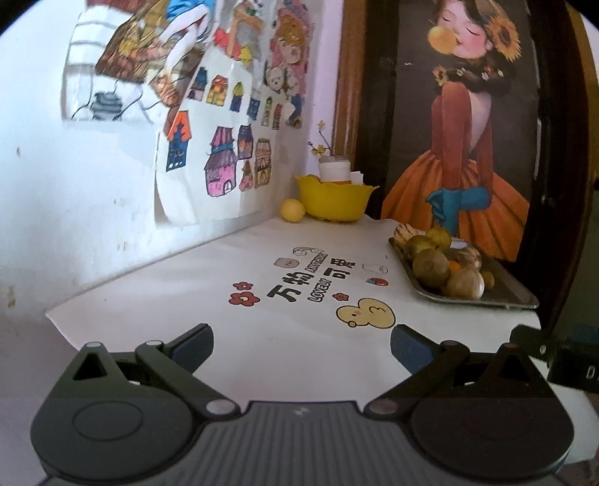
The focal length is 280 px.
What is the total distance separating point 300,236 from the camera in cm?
53.4

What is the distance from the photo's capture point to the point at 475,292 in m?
0.294

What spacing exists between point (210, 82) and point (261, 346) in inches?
13.80

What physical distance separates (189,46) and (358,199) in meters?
0.504

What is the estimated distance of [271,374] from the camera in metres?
0.181

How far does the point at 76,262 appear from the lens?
21.1cm

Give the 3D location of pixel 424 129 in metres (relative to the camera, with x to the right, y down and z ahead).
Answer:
(0.449, -0.477, 0.862)

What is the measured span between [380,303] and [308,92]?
66.6 centimetres

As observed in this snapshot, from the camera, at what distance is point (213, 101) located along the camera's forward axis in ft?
1.119

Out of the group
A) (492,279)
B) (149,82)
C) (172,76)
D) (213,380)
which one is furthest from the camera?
(492,279)

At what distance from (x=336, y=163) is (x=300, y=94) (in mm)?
224

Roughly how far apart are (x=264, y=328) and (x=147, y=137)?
0.824 feet

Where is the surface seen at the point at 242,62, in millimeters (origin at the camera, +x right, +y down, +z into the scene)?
(-100, -335, 377)

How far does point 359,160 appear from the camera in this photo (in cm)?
97.6

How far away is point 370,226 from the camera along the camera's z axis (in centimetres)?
68.8

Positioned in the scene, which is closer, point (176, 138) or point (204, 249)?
point (176, 138)

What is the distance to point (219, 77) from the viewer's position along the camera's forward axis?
330mm

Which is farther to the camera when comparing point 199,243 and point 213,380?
point 199,243

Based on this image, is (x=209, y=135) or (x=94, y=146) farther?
(x=209, y=135)

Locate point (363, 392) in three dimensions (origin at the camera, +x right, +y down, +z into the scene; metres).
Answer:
(0.042, 0.091, 0.171)

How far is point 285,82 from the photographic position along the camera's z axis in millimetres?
555

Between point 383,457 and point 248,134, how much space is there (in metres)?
0.499

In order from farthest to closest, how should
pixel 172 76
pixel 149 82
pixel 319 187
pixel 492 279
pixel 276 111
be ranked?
pixel 319 187 → pixel 276 111 → pixel 492 279 → pixel 172 76 → pixel 149 82
